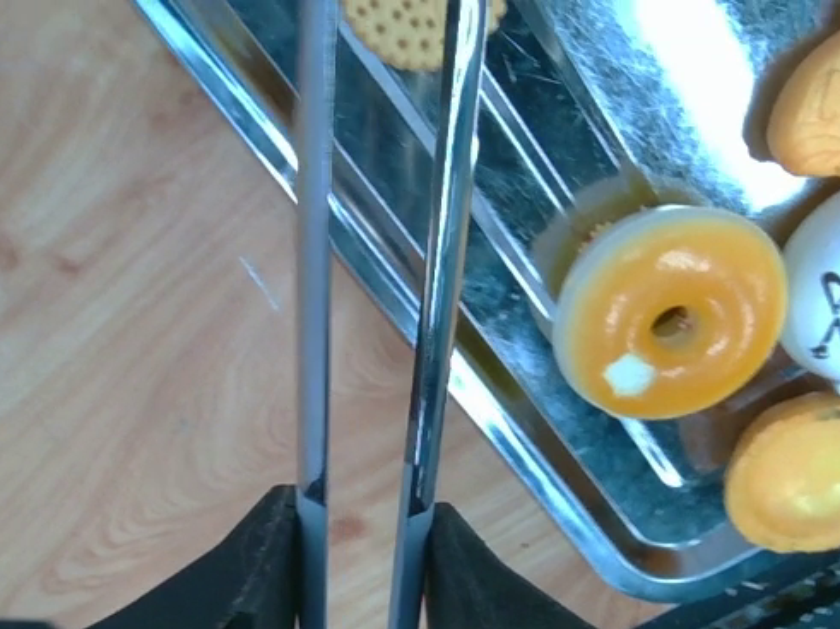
If the camera image were flipped horizontally, on which side of the orange tart at (823, 470) would the orange donut at (669, 311) appear, right or left?
Answer:
right
Cropping steadily from the left border, which object starts losing pixels first: the orange donut at (669, 311) or the orange tart at (823, 470)?
Answer:
the orange donut
